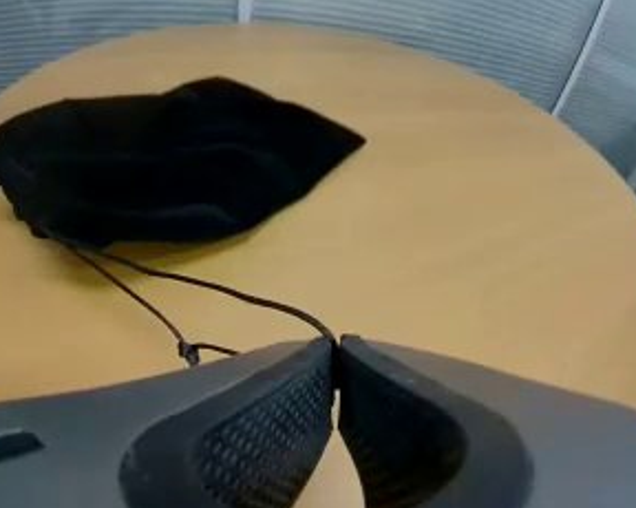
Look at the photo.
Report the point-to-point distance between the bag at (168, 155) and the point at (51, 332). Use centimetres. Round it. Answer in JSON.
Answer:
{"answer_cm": 18}
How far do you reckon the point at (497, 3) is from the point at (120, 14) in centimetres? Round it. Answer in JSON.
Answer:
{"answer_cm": 106}
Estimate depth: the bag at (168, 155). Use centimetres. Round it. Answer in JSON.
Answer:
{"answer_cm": 28}
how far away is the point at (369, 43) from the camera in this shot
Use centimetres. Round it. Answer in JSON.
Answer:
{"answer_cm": 68}
